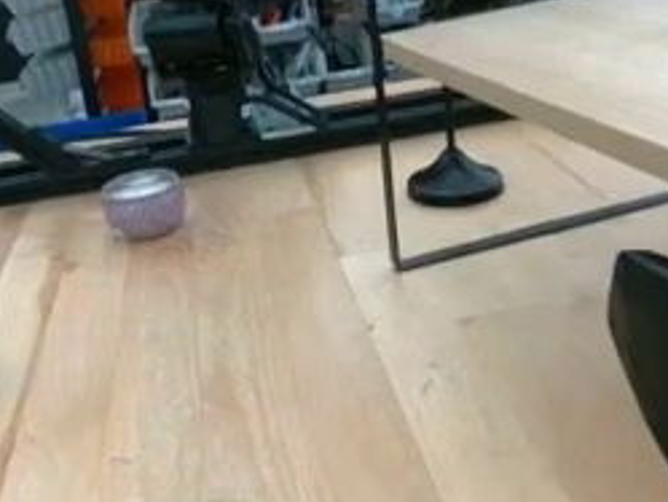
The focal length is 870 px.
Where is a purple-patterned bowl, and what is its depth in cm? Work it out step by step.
Location: (146, 194)
Edge pixels: (106, 212), (183, 197)
Apparent size = √((183 − 106)² + (212 − 197)²) = 78 px
True size ≈ 5.7 cm
Distance = focal length × true size / apparent size = 870 × 5.7 / 78 = 63.6 cm
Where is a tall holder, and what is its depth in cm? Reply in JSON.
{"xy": [457, 183], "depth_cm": 62.3}
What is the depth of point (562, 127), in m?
0.33
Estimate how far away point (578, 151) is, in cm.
67.1
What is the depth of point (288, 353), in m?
0.47
